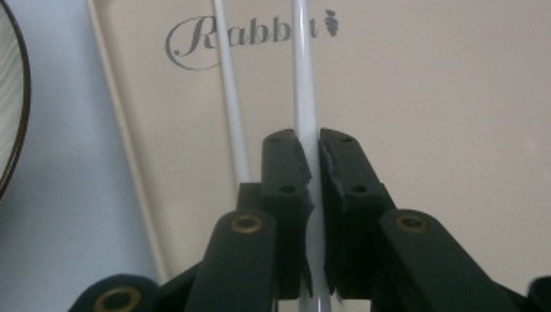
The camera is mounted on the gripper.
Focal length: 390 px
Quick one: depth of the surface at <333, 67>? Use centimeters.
Somewhere near 20.5 cm.
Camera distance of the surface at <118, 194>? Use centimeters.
14.6 cm, roughly.
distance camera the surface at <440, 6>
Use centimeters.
Looks like 25.7 cm.
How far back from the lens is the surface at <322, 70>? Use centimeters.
Roughly 20.1 cm.
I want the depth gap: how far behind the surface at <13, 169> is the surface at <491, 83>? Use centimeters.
By about 13.5 cm.
